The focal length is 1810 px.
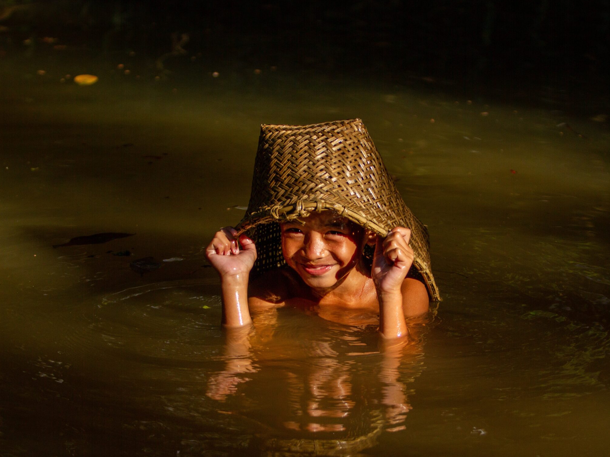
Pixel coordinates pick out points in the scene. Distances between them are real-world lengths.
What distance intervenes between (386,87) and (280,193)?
9.40m

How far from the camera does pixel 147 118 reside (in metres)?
13.7

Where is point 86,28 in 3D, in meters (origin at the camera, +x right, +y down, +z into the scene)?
(-2.49, -2.28, 20.59)

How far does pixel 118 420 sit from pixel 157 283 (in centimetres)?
247

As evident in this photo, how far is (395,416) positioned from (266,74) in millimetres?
11343

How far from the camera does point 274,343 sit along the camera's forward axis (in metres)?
6.89

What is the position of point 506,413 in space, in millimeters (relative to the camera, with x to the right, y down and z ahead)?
(638, 588, 5706)

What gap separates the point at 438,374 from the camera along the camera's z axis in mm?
6276

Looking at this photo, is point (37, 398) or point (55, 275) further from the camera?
point (55, 275)

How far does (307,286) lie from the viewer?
25.4 ft

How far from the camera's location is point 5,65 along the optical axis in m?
16.8

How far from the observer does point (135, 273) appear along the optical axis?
815 cm

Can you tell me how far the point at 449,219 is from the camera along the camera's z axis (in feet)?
31.8

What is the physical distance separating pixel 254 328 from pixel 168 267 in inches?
50.8

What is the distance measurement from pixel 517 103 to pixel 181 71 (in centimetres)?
355

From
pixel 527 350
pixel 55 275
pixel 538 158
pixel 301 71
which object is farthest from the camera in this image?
pixel 301 71

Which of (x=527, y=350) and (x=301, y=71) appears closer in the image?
(x=527, y=350)

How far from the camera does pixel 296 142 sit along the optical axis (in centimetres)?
679

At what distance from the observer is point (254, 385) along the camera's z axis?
19.9 feet

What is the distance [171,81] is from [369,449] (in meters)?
11.2

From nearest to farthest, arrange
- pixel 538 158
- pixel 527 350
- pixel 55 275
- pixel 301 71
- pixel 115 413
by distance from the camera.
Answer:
pixel 115 413
pixel 527 350
pixel 55 275
pixel 538 158
pixel 301 71

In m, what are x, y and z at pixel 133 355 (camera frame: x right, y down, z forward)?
(-0.61, 0.46, 6.48)

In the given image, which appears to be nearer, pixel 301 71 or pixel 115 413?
pixel 115 413
